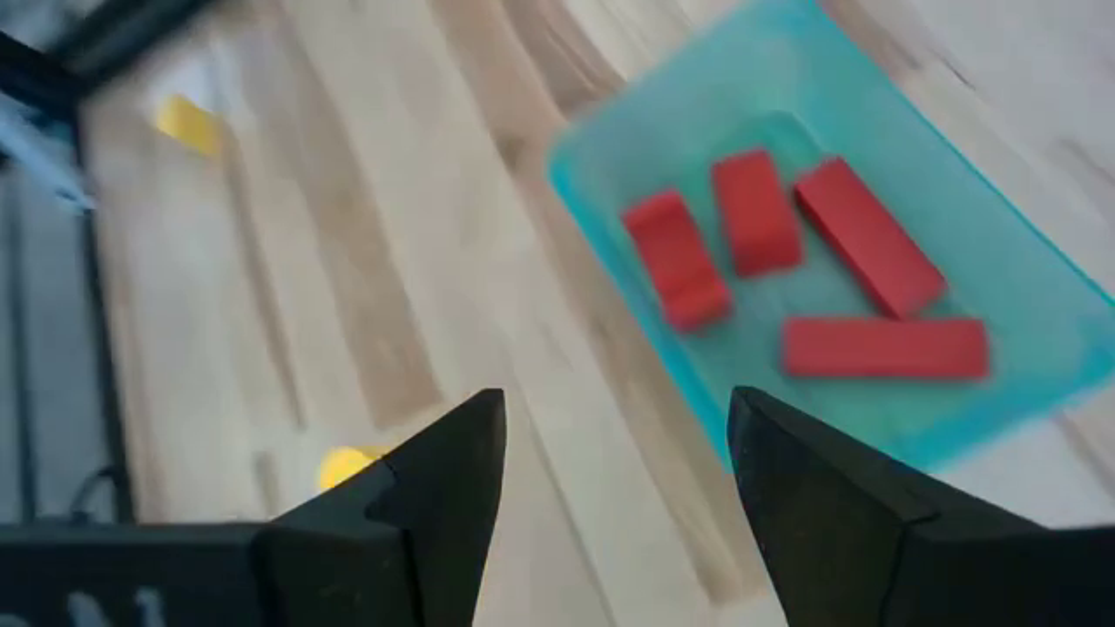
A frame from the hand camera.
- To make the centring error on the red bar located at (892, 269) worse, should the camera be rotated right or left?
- Left.
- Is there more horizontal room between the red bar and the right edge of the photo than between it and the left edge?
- No.
